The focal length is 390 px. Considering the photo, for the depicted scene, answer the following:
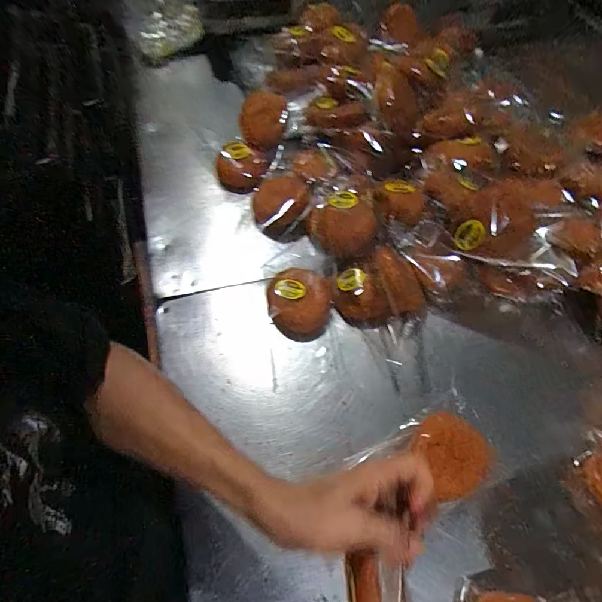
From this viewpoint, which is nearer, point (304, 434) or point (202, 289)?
point (304, 434)

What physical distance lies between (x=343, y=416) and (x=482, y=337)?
0.25m

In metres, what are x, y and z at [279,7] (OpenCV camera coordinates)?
(-0.045, -0.605, 0.796)

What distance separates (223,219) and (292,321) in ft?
0.79

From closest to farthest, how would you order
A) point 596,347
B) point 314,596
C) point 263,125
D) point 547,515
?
point 314,596 < point 547,515 < point 596,347 < point 263,125

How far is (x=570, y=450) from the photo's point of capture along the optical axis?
49.3cm

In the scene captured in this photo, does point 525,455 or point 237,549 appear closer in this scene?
point 237,549

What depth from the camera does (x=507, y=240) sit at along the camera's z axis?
49.3cm

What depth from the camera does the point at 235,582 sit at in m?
0.42

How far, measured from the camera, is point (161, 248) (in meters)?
0.63

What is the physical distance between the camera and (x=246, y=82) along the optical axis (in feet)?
2.93

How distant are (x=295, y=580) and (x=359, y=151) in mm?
646

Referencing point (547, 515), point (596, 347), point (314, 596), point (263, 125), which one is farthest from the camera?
point (263, 125)

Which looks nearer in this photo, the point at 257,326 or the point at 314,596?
the point at 314,596

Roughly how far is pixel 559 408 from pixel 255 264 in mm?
479

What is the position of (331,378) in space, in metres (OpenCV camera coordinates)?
(0.042, 0.107, 0.531)

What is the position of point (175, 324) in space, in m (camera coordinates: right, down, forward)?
(-0.185, 0.034, 0.568)

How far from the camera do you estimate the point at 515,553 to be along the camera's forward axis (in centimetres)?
44.5

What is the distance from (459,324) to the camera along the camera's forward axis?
57.8 cm

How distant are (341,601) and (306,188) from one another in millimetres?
547

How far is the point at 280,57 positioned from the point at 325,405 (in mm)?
653

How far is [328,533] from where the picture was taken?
10.50 inches

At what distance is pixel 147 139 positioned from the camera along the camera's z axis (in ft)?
2.61
